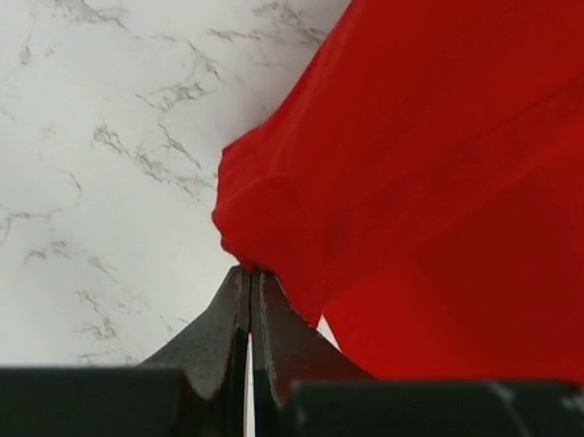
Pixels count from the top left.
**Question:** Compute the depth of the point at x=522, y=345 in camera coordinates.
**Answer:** 0.281 m

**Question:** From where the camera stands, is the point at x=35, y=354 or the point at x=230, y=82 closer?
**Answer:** the point at x=230, y=82

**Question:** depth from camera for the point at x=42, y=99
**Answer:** 0.324 m

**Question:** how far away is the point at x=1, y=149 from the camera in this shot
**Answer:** 0.338 m

